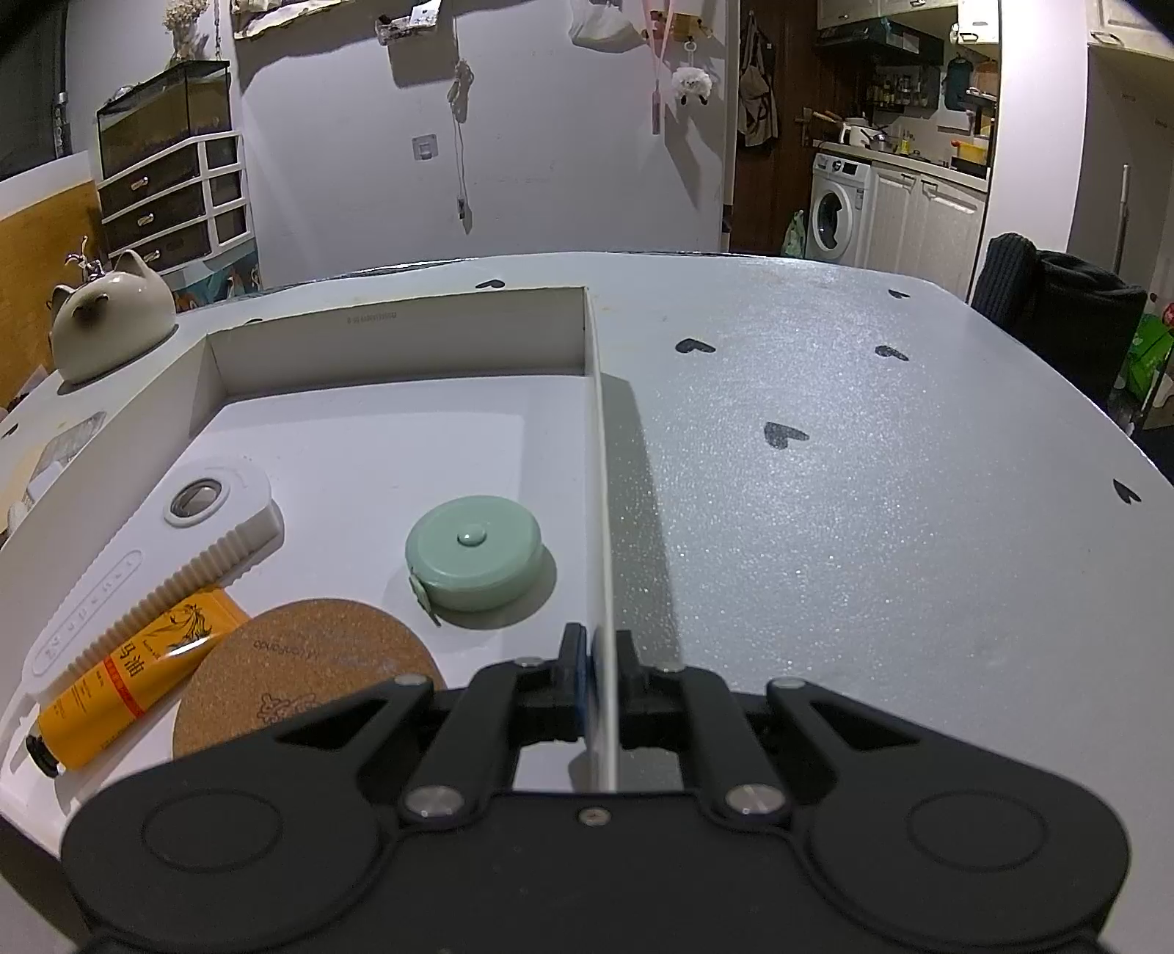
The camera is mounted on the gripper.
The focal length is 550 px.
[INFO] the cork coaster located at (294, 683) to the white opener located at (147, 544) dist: 12.1 centimeters
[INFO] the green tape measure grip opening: 5.0 centimeters
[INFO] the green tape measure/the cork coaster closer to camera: the cork coaster
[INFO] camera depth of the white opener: 18.6 centimeters
